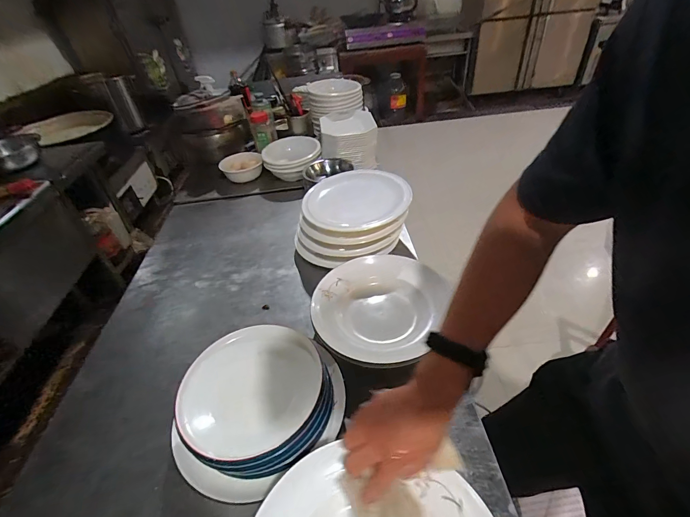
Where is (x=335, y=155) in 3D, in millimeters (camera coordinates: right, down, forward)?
(-34, -384, 1276)

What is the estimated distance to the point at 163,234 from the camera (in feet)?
3.67

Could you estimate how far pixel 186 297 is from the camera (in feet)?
2.95

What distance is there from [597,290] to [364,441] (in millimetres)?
1669

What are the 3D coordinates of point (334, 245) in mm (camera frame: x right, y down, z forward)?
(-27, -32, 876)

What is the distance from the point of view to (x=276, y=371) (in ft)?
1.95

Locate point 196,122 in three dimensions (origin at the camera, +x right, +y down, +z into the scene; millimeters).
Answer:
(-598, -551, 1388)

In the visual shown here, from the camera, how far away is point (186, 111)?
1437mm

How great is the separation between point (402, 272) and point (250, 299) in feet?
1.28

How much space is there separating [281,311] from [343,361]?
26.2 centimetres

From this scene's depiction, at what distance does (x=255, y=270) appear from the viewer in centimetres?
96.7

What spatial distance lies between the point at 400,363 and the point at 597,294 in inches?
56.30

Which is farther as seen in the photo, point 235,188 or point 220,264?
point 235,188

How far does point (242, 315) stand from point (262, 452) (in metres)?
0.40

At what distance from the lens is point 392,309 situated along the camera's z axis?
30.14 inches

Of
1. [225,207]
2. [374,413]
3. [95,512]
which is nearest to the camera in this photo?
[374,413]

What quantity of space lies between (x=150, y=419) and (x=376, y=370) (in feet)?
1.47

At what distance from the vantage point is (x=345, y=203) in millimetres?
912

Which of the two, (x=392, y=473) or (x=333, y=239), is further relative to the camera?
(x=333, y=239)

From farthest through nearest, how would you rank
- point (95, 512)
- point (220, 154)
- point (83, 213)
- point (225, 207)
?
point (83, 213) → point (220, 154) → point (225, 207) → point (95, 512)

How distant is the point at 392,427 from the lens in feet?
1.37

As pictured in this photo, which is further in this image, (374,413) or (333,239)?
(333,239)

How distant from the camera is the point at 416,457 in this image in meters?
0.40
